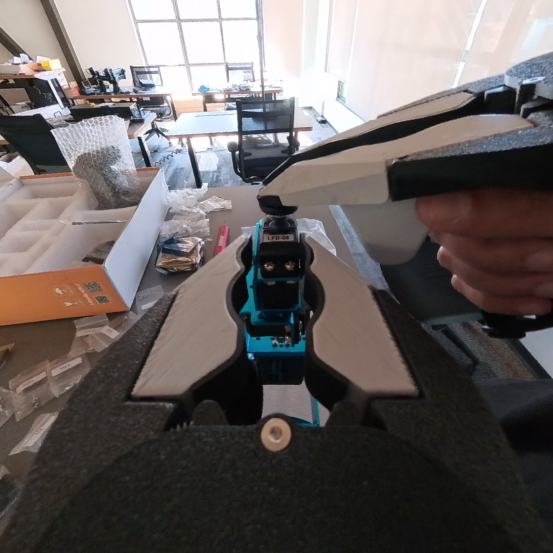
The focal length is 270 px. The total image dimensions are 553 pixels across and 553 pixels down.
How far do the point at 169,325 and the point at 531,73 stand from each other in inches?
6.25

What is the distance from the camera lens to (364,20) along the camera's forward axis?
2.999 meters

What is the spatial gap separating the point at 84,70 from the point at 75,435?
7.116 m

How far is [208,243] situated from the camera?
0.509 m

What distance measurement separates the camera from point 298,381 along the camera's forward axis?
0.172 m

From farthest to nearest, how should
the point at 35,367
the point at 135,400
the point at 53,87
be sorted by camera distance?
the point at 53,87 → the point at 35,367 → the point at 135,400

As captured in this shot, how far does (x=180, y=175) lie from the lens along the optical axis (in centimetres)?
330.5

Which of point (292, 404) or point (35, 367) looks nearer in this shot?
point (292, 404)

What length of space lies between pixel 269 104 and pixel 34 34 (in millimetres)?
5644

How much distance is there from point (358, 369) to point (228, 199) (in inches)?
24.26

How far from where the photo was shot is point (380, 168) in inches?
3.59

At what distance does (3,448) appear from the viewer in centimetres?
27.7

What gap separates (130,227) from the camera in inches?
16.35

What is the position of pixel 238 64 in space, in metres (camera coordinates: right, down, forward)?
(-0.612, -3.432, 4.131)

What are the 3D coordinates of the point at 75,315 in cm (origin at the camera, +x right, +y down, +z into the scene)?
(-28.3, 5.4, 38.5)

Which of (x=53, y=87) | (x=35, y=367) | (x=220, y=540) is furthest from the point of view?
(x=53, y=87)

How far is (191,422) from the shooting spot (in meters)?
0.067

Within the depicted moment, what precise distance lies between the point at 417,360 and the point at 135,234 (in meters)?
0.455

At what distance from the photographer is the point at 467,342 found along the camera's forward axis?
4.855 ft

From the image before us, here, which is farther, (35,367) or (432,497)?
(35,367)

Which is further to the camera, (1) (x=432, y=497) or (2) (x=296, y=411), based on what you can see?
(2) (x=296, y=411)

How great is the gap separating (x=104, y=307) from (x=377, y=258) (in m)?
0.389

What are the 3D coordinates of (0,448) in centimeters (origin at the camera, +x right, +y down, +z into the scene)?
(-27.2, 16.9, 27.7)
